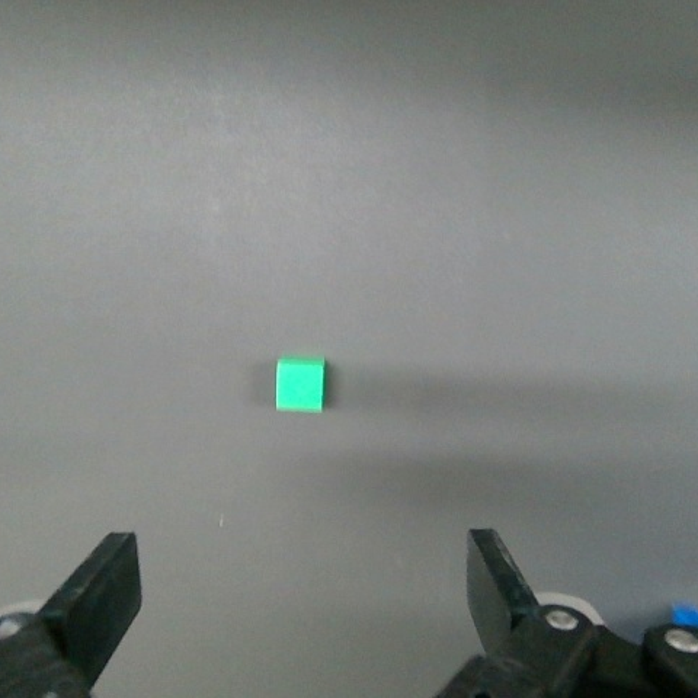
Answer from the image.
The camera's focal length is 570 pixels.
My fingers reach the green cube once I move 0.022 meters to the left, 0.015 meters up and 0.282 meters forward.
